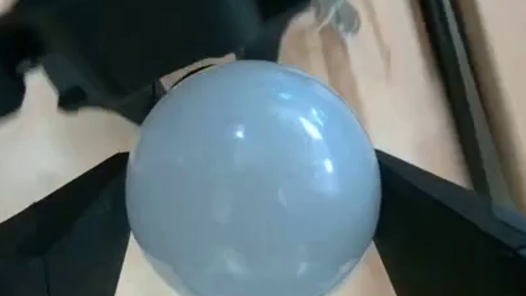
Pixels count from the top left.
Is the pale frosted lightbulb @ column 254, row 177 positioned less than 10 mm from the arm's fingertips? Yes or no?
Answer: no
